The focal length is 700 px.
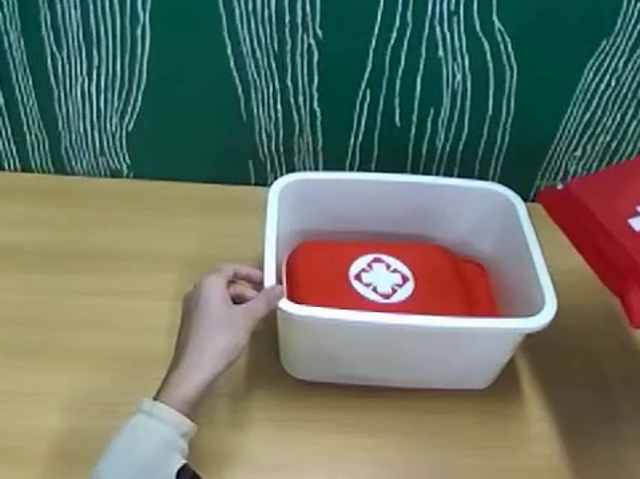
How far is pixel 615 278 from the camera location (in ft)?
2.048

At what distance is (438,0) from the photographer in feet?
2.548

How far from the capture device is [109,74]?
85.0 centimetres

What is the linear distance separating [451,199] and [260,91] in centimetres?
26.8

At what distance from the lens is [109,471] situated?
0.521m

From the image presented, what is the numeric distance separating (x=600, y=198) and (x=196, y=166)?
515 millimetres

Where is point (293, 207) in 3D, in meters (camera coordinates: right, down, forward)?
(-0.030, -0.036, 0.793)

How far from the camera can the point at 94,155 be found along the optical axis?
3.126 feet

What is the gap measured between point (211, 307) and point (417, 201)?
0.314 metres

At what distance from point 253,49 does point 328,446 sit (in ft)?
1.467

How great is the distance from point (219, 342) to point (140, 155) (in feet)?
1.460

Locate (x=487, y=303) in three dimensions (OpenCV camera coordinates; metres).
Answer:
(0.187, 0.070, 0.822)

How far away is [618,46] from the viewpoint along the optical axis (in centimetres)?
82.4

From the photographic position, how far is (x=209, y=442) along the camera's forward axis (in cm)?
72.2

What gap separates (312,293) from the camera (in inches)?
29.02

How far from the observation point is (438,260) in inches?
31.77

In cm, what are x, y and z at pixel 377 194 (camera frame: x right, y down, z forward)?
(6.5, -5.1, 80.8)
